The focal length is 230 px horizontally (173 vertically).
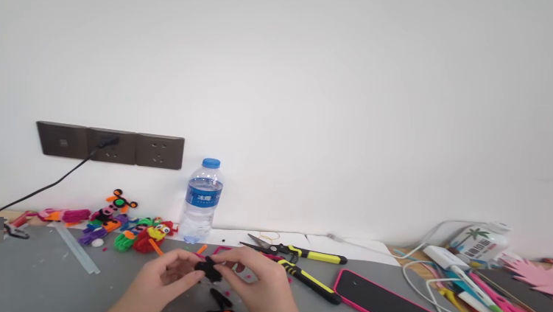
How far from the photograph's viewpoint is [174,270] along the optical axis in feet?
1.009

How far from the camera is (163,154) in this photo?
37.9cm

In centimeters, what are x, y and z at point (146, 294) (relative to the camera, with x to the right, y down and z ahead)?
(-15.4, 22.1, 24.0)

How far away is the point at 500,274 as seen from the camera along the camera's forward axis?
60.9cm

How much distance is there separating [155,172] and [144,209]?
5.23 inches

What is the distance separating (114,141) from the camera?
34.5 centimetres

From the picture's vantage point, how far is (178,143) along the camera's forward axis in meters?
0.377

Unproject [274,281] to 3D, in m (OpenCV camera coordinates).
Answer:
(-0.005, 0.190, 0.265)

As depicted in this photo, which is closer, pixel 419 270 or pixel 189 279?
pixel 189 279

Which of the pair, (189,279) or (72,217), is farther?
(72,217)

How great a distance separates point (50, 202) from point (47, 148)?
196mm

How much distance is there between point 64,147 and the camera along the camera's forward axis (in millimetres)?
332

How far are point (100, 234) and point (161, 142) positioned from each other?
0.258 meters

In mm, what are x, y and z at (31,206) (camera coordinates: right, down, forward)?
(-541, 149, 388)

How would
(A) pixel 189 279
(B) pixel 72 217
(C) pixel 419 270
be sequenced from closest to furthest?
(A) pixel 189 279 → (B) pixel 72 217 → (C) pixel 419 270

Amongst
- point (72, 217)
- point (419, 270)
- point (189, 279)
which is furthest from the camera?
point (419, 270)

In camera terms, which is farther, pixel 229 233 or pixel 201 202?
pixel 229 233

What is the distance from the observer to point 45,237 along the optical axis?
331 millimetres

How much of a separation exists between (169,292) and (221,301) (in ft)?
0.356

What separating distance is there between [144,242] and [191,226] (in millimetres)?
90

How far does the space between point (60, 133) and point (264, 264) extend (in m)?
0.418

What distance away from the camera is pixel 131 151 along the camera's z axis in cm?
36.5

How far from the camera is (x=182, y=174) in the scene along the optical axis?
42.0cm
